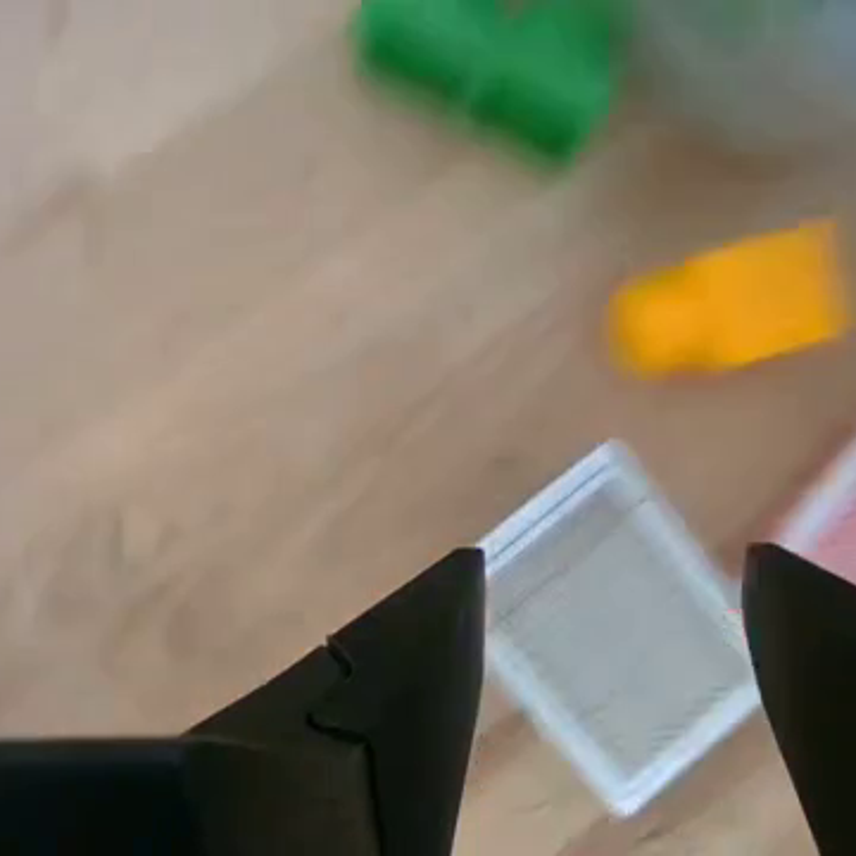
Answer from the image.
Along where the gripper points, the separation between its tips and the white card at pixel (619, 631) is 9 cm.
